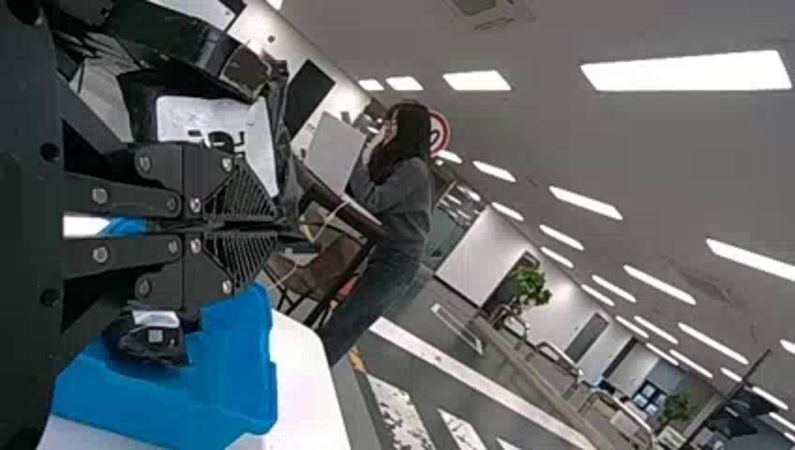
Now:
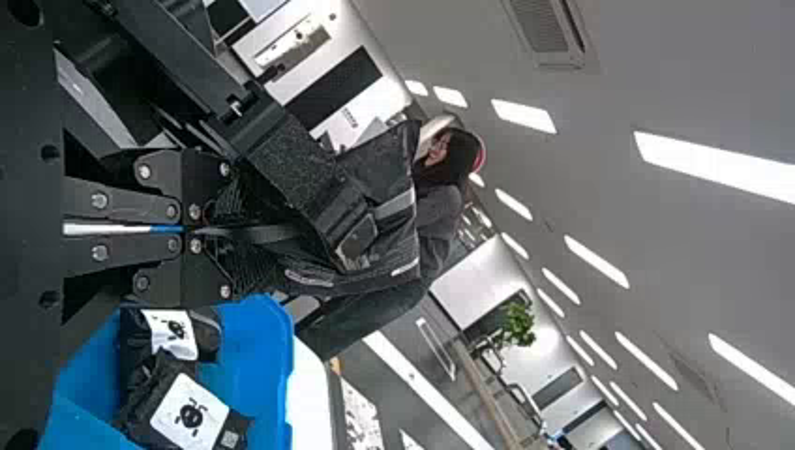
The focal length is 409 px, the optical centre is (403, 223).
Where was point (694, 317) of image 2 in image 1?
[689, 228]
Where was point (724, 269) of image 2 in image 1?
[701, 172]
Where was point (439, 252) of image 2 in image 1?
[420, 224]
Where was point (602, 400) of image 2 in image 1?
[632, 336]
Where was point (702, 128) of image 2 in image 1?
[640, 44]
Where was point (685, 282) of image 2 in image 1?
[671, 197]
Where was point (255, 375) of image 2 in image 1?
[242, 338]
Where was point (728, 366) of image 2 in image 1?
[733, 266]
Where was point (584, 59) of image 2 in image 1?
[513, 9]
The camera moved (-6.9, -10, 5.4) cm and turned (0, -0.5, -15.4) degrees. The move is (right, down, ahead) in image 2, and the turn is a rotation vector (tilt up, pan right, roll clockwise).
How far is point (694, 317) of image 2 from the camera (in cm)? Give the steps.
In image 1: (689, 228)
Lens distortion: small
Corrected for the turn = (689, 228) rotated by (0, 0.5, 15.4) degrees = (683, 305)
Disparity in y = 305 - 317 = -12 px
Pixels from centre = 305 - 223 = 82 px
Depth = (focal length · move down - pixels from centre · move ahead) / disparity = (409 · (-10) - 82 · 5.4) / (-12) = (-4090 - 442.8) / (-12) = -4532.8 / (-12) = 377.7 cm
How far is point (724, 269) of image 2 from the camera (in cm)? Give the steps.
In image 1: (701, 172)
Lens distortion: small
Corrected for the turn = (701, 172) rotated by (0, 0.5, 15.4) degrees = (709, 254)
Disparity in x = 709 - 724 = -15 px
Pixels from centre = 709 - 403 = 306 px
Depth = (focal length · move right - pixels from centre · move ahead) / disparity = (409 · (-6.9) - 306 · 5.4) / (-15) = (-2822.1 - 1652.4) / (-15) = -4474.5 / (-15) = 298.3 cm
